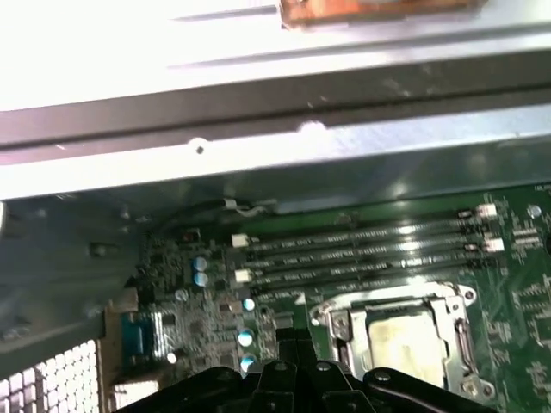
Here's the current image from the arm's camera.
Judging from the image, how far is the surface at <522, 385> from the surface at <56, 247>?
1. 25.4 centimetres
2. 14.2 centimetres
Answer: 1.
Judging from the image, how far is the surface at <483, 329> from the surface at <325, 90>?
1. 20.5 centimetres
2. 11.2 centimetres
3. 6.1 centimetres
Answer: 1.
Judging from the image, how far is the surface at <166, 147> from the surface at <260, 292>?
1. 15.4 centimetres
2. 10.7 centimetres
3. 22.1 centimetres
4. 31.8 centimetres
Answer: 1.
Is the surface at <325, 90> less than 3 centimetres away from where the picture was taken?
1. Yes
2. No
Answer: 2.
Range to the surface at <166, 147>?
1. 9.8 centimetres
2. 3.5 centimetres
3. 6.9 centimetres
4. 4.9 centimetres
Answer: 3.
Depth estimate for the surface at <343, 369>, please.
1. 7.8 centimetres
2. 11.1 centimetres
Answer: 2.
